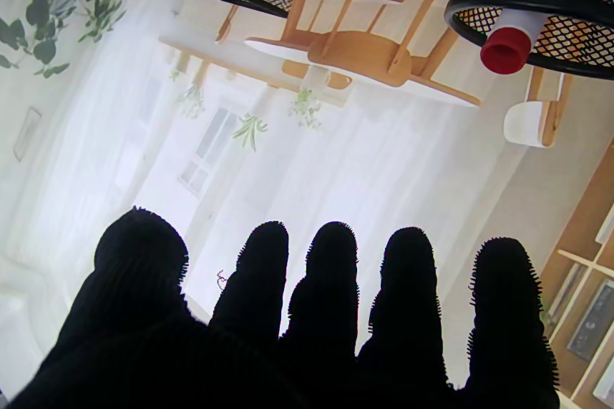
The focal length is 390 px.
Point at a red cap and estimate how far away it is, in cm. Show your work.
Location: (508, 45)
Edge pixels: (487, 39), (525, 62)
Size in the image = √((525 - 487)² + (62 - 39)²) = 44 px
Real size ≈ 1.4 cm
Depth = focal length · real size / size in the image = 390 · 1.4 / 44 = 12.4 cm
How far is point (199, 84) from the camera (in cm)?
73.3
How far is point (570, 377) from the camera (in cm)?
35.4
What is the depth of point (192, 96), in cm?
73.8
